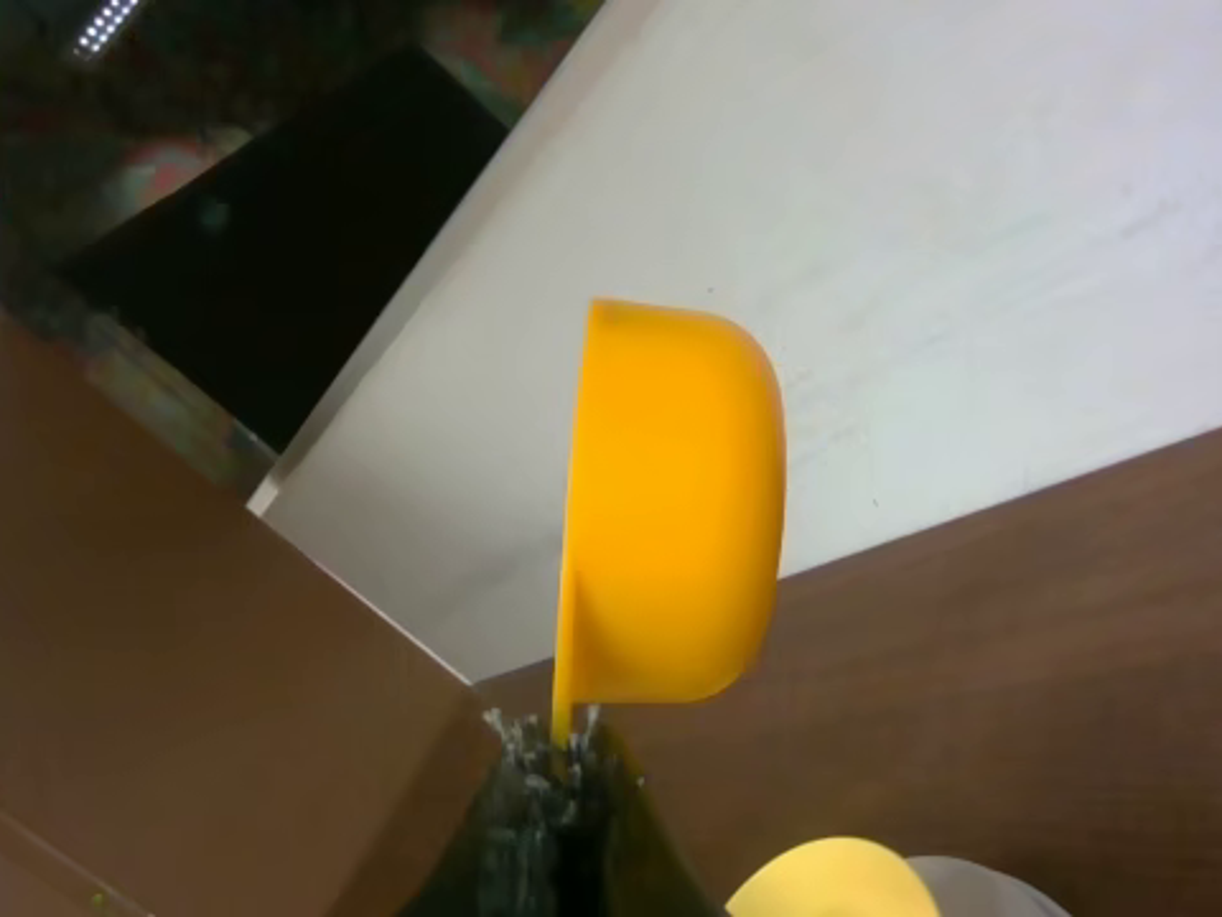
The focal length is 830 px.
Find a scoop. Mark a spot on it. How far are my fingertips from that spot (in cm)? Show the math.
Where the fingertips would meet: at (574, 760), depth ≈ 9.5 cm
Scoop: at (675, 487), depth ≈ 10.3 cm
Ahead = object depth - fingertip depth = 10.3 - 9.5 = 0.8 cm
Right of the fingertips ≈ 1.3 cm
Down from the fingertips ≈ -3.1 cm
Distance = √(ahead² + right² + down²) = √(0.8² + 1.3² + (-3.1)²) = 3.5 cm
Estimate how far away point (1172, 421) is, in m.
0.443
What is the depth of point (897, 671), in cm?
49.1
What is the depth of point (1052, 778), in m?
0.364
